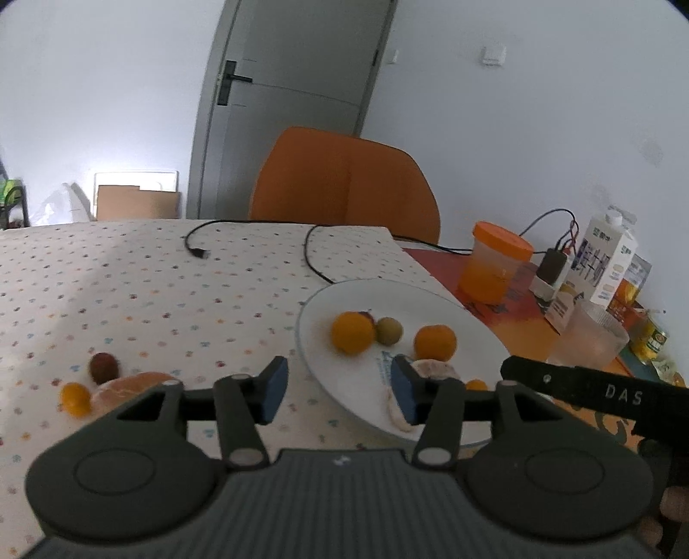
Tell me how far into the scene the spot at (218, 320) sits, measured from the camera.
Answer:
approx. 11.1 inches
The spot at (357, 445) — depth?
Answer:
approx. 8.1 inches
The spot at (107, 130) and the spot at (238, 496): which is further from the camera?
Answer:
the spot at (107, 130)
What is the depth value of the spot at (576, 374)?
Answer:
approx. 5.0 inches
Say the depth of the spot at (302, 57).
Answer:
approx. 51.6 inches
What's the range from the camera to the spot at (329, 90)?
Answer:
approx. 57.8 inches
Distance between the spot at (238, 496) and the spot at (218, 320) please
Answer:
approx. 10.1 inches
